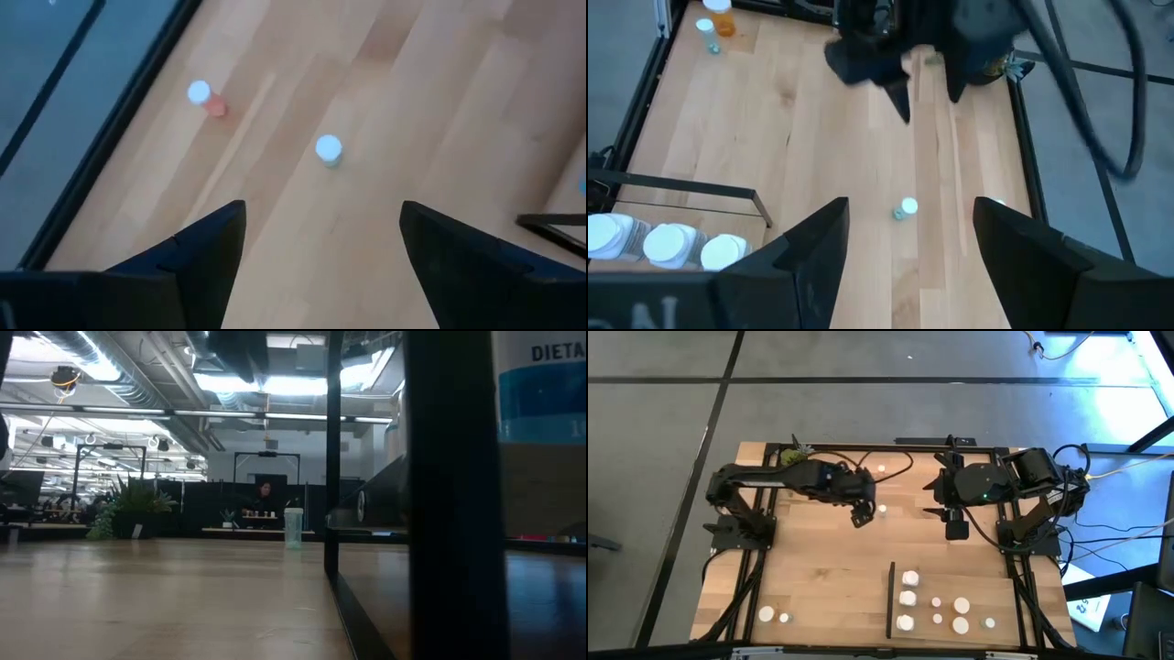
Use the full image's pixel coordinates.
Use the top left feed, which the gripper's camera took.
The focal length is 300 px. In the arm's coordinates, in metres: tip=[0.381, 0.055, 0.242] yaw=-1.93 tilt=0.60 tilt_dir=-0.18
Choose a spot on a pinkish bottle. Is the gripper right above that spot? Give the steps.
Pinkish bottle: at (200, 93)
Spot straight below the gripper: (330, 232)
Offset right in the image ≈ -0.143 m
Offset up in the image ≈ 0.155 m
Image right, in the arm's axes = (cos(yaw), sin(yaw)) = (cos(-1.93), sin(-1.93)) = (-0.352, -0.936)
Image up, in the arm's axes = (-sin(yaw), cos(yaw)) = (0.936, -0.352)
Move = offset right × image right + offset up × image up = -0.143 × (-0.352, -0.936) + 0.155 × (0.936, -0.352) = (0.195, 0.079) m
Goal = tip + move = (0.381, 0.055) + (0.195, 0.079) = (0.576, 0.134) m
Length of the move = √(0.195² + 0.079²) = 0.210 m
Lined up (within 0.02 m)? 0.210 ≥ 0.02, so no
